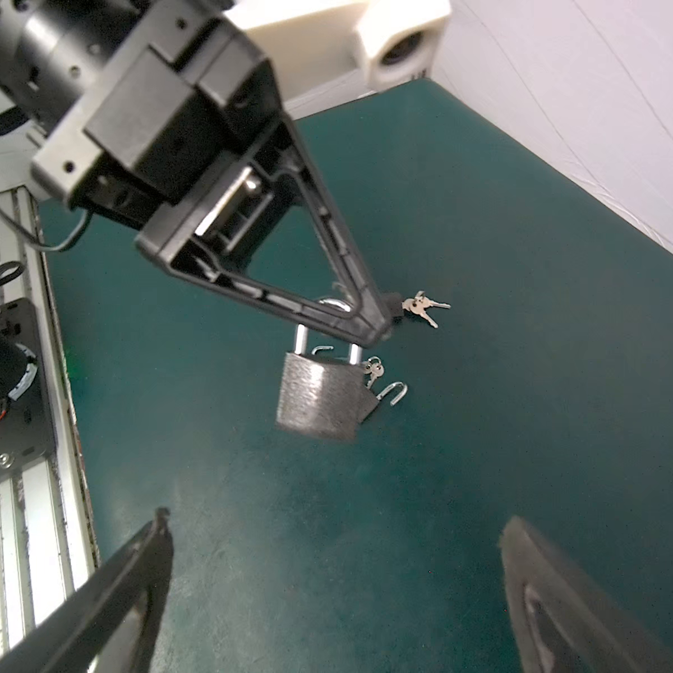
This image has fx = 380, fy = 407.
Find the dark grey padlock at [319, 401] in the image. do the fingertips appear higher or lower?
lower

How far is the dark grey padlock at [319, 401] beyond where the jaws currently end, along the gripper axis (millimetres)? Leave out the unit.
53

